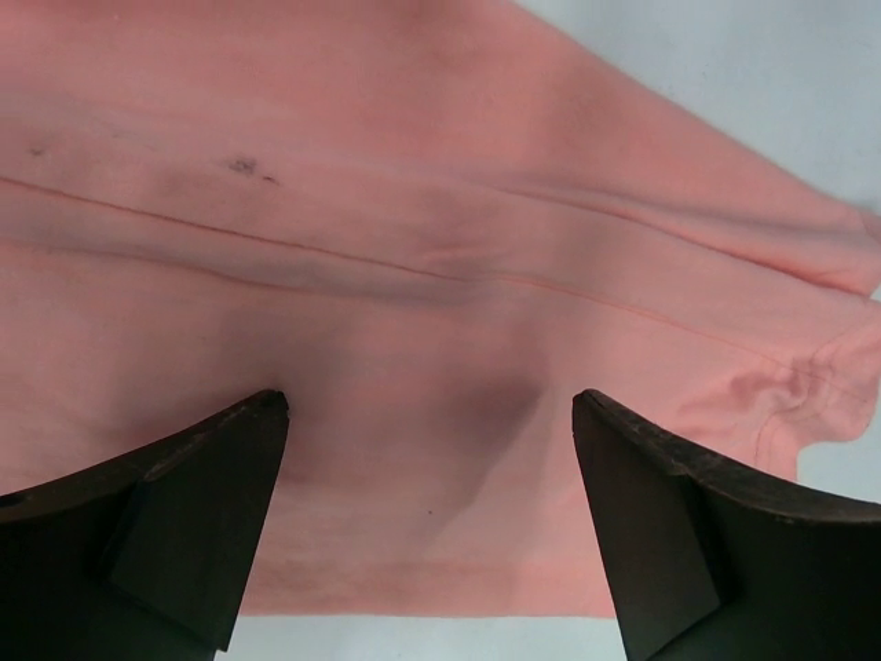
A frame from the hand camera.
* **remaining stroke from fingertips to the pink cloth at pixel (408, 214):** 0.039 m
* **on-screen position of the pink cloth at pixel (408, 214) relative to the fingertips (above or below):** above
